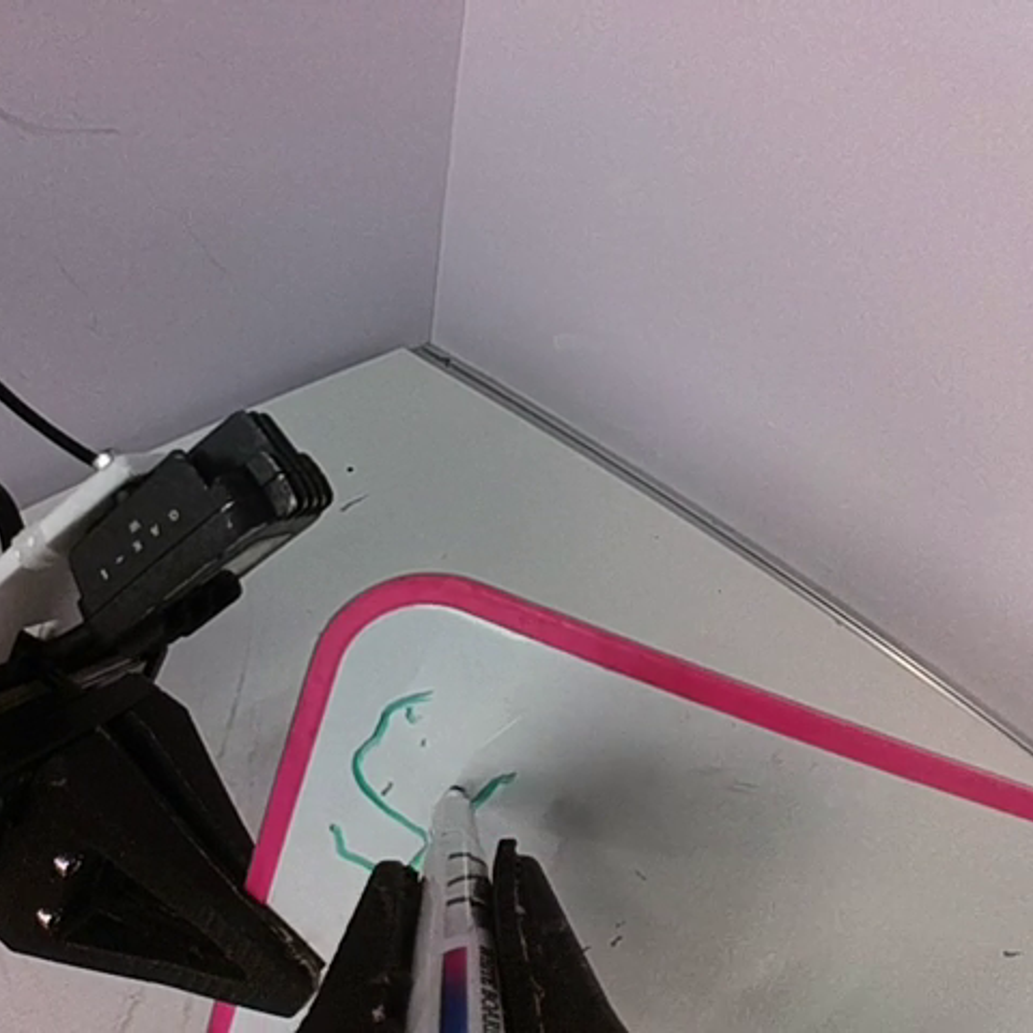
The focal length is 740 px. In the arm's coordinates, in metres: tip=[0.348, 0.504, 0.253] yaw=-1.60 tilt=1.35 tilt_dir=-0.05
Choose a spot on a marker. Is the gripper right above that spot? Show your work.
Marker: pixel (455, 995)
Going straight down, the gripper lands at: (468, 888)
Error right in the picture ≈ -0.004 m
Error up in the picture ≈ -0.022 m
Picture right, in the arm's axes = (cos(yaw), sin(yaw)) = (cos(-1.60), sin(-1.60)) = (-0.029, -1.000)
Picture up, in the arm's axes = (-sin(yaw), cos(yaw)) = (1.000, -0.029)
Move = error right × picture right + error up × picture up = -0.004 × (-0.029, -1.000) + (-0.022) × (1.000, -0.029) = (-0.022, 0.005) m
Target = tip + move = (0.348, 0.504) + (-0.022, 0.005) = (0.326, 0.509) m
Length of the move = √((-0.022)² + 0.005²) = 0.023 m
Lined up (within 0.02 m)? 0.023 ≥ 0.02, so no
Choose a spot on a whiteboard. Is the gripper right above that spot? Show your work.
Whiteboard: pixel (747, 883)
Going straight down, the gripper lands at: (468, 888)
Error right in the picture ≈ 0.060 m
Error up in the picture ≈ 0.012 m
Picture right, in the arm's axes = (cos(yaw), sin(yaw)) = (cos(-1.60), sin(-1.60)) = (-0.029, -1.000)
Picture up, in the arm's axes = (-sin(yaw), cos(yaw)) = (1.000, -0.029)
Move = error right × picture right + error up × picture up = 0.060 × (-0.029, -1.000) + 0.012 × (1.000, -0.029) = (0.010, -0.060) m
Target = tip + move = (0.348, 0.504) + (0.010, -0.060) = (0.358, 0.444) m
Length of the move = √(0.010² + (-0.060)²) = 0.061 m
Lined up (within 0.02 m)? 0.061 ≥ 0.02, so no
